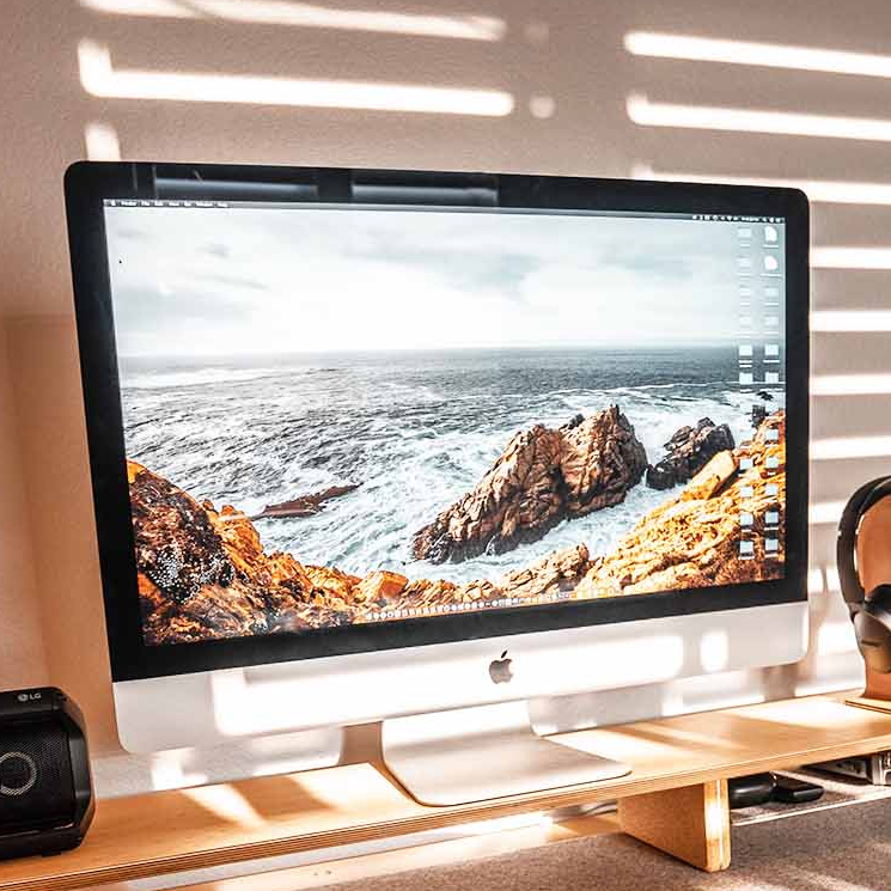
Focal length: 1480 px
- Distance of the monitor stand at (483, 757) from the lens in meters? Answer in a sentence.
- Its depth is about 1.29 metres.
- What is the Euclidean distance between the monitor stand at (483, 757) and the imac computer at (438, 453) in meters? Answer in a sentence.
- That's roughly 0.27 metres.
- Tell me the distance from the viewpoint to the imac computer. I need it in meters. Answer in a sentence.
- I'd say 1.20 metres.
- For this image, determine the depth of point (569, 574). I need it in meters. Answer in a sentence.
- It's 1.28 metres away.
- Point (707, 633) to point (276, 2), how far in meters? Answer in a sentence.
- They're about 0.69 metres apart.
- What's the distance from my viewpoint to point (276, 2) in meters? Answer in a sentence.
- Point (276, 2) sits about 1.34 metres away.
